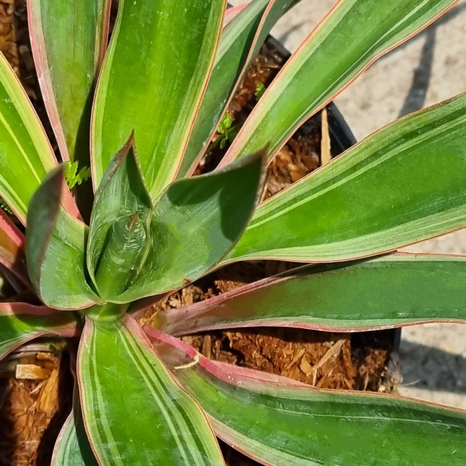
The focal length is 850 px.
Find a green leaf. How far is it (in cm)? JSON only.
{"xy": [120, 225], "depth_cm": 30.9}
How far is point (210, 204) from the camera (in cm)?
29.0
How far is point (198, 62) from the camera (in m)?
0.343
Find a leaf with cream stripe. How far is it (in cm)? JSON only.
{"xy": [137, 402], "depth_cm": 31.7}
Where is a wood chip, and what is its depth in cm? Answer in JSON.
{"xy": [49, 395], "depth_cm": 40.7}
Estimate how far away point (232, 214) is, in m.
0.280
